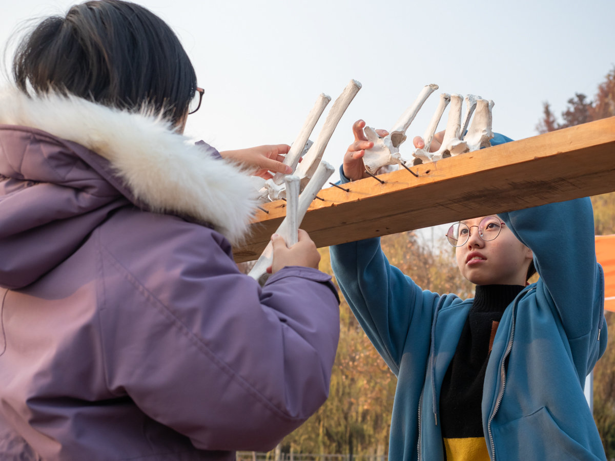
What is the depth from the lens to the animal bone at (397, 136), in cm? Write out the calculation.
Edge pixels: (437, 85), (367, 170)
Actual size across the view ≈ 31.7 cm
Apparent size = √((437 − 367)² + (170 − 85)²) = 110 px
Focal length ≈ 620 px
Distance from the camera = focal length × actual size / apparent size = 620 × 31.7 / 110 = 178.7 cm
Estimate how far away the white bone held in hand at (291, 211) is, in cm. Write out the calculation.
Edge pixels: (292, 175), (290, 246)
Actual size across the view ≈ 16.0 cm
Apparent size = √((292 − 290)² + (246 − 175)²) = 71 px
Distance from the camera = focal length × actual size / apparent size = 620 × 16.0 / 71 = 139.7 cm
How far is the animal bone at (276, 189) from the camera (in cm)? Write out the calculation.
Edge pixels: (308, 139), (267, 202)
Actual size across the view ≈ 22.0 cm
Apparent size = √((308 − 267)² + (202 − 139)²) = 75 px
Distance from the camera = focal length × actual size / apparent size = 620 × 22.0 / 75 = 181.9 cm
